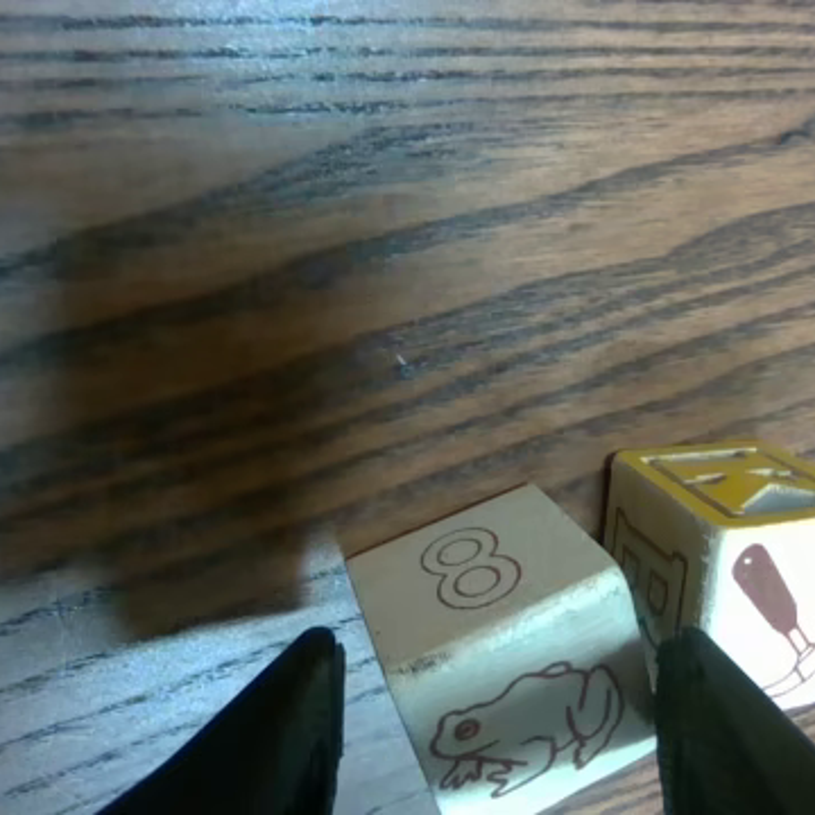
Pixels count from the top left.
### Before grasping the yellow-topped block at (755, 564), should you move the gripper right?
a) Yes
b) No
a) Yes

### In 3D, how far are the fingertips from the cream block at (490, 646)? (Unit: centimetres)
1.1 cm

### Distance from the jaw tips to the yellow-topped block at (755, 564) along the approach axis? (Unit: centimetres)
0.5 cm

